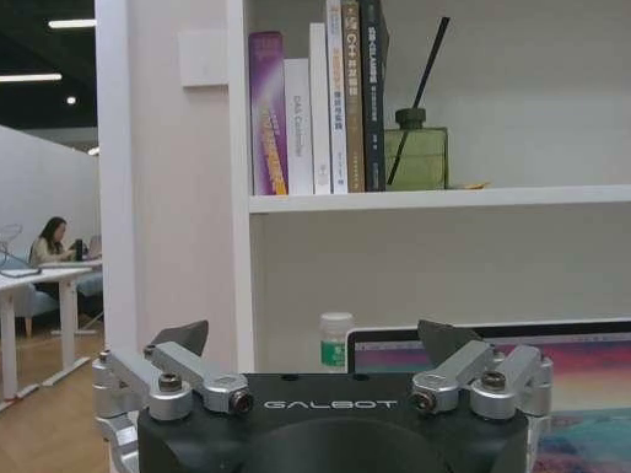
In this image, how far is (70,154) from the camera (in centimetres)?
596.1

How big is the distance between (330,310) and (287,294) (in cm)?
7.3

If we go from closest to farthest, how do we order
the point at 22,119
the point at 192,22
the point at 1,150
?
the point at 192,22 < the point at 1,150 < the point at 22,119

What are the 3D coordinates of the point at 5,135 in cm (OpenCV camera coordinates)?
(-331.3, -107.4, 492.2)

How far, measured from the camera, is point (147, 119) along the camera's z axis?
0.763m

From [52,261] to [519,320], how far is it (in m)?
4.648

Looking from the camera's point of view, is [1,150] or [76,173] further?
[76,173]

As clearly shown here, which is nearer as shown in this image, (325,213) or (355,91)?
(355,91)

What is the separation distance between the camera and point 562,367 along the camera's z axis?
0.471 meters

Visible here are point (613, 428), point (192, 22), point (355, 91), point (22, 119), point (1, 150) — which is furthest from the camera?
point (22, 119)

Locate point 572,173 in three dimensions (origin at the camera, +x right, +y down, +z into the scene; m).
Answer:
(0.411, -0.101, 0.787)

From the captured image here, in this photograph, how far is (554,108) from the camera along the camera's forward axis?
78.1cm

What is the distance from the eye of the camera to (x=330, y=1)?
0.574 meters

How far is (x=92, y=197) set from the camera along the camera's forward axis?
634.4cm

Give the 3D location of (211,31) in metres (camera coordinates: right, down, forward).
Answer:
(-0.167, -0.330, 0.757)

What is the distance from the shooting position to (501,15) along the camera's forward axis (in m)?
0.769

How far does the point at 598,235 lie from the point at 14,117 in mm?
6475

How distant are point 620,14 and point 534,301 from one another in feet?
1.568

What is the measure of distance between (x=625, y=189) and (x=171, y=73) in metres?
0.651

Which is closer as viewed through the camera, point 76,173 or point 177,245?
point 177,245

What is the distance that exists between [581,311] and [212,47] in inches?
28.70

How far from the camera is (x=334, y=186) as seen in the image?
586 mm

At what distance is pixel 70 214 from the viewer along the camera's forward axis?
19.418 ft
